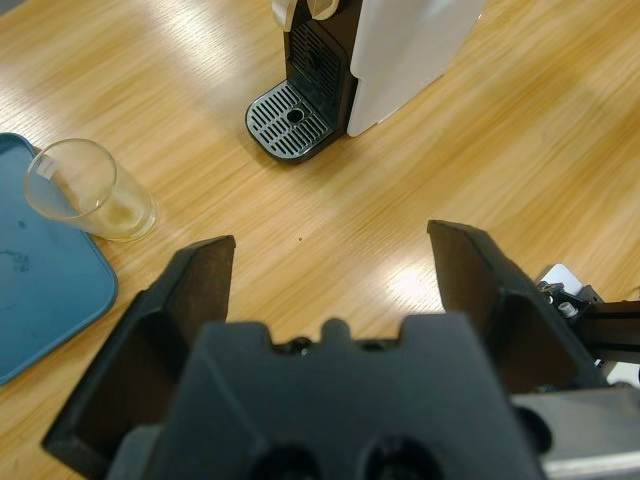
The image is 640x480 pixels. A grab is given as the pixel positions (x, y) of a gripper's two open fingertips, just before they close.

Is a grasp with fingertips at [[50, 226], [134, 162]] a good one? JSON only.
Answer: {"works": true}

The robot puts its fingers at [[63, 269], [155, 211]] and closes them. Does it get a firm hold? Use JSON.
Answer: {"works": false, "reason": "slips"}

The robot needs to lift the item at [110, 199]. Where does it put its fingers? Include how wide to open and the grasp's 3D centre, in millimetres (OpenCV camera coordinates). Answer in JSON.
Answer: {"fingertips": [[57, 232], [124, 152]], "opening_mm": 90, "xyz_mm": [-211, -61, 265]}

